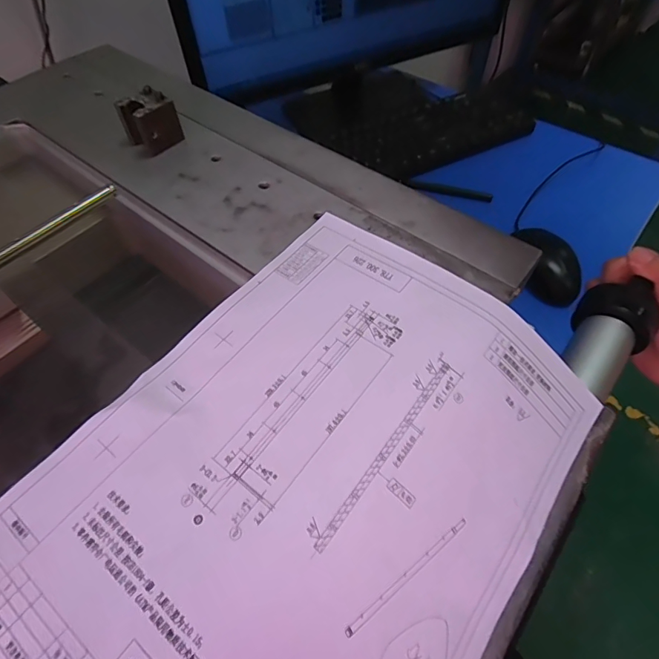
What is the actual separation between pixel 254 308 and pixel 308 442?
3.32 inches

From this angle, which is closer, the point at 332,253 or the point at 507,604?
the point at 507,604

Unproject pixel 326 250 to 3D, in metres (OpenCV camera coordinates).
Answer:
(-0.002, -0.049, 0.268)

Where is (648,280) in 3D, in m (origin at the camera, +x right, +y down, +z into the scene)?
(0.220, -0.034, 0.299)

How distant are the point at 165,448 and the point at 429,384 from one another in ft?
0.424

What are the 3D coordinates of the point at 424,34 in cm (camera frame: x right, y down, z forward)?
(14.4, -44.5, 65.4)

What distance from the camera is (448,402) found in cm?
21.5

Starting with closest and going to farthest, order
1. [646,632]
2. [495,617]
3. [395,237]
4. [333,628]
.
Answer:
[333,628]
[495,617]
[395,237]
[646,632]

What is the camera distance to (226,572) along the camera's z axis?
0.559 feet

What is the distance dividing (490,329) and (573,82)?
77.81 inches

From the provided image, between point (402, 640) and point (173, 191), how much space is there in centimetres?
29.2

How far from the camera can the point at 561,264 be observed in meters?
0.492

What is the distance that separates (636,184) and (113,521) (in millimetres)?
728

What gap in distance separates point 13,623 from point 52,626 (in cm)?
1.5

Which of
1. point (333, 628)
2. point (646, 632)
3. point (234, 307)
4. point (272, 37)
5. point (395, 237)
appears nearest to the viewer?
point (333, 628)

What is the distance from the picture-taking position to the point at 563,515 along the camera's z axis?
222 millimetres

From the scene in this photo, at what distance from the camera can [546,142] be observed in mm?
648

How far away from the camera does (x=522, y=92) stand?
175.0cm

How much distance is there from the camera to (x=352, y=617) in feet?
0.564

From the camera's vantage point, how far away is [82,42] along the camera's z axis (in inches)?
23.92

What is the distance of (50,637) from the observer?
0.522ft

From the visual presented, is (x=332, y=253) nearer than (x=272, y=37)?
Yes

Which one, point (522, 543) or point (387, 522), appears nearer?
point (387, 522)
